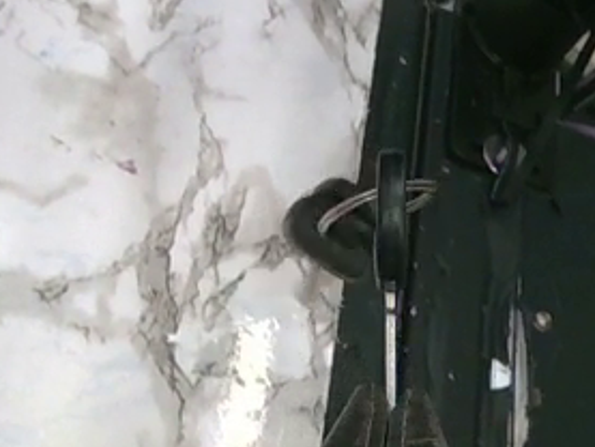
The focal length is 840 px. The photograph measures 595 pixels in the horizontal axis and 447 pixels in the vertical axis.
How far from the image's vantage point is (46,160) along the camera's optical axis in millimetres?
386

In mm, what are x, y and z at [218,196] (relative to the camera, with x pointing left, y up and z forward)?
(36, 12, 406)

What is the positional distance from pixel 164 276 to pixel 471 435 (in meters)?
0.161

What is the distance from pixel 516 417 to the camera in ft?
1.319

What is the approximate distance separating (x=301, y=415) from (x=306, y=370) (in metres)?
0.021

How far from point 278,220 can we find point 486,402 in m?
0.136

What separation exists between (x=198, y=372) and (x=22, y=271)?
8.1cm

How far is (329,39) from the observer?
47.6 centimetres

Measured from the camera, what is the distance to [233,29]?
455 millimetres

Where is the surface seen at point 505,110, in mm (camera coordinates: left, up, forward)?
(-122, 66, 487)

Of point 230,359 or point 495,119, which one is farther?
point 495,119

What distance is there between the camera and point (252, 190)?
41.4 centimetres

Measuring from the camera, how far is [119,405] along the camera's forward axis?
34.6cm

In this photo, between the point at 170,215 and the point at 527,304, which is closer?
the point at 170,215

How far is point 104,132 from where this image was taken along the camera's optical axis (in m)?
0.401

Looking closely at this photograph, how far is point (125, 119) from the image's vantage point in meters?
0.408

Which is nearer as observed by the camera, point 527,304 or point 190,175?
point 190,175
